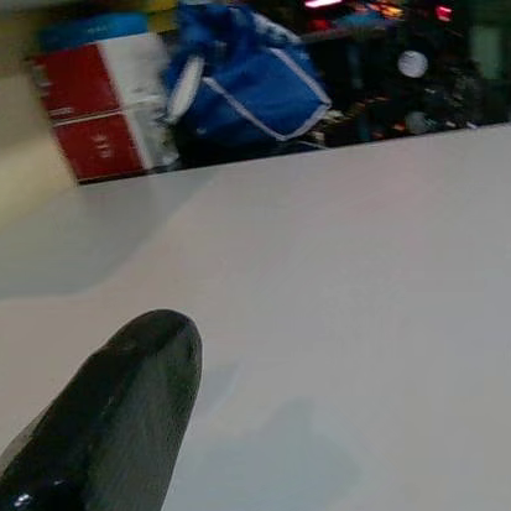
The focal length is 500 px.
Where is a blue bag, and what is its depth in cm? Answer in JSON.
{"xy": [241, 79], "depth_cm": 89.6}
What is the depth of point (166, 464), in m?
0.085
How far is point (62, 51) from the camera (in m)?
0.851
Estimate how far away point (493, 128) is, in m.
0.802
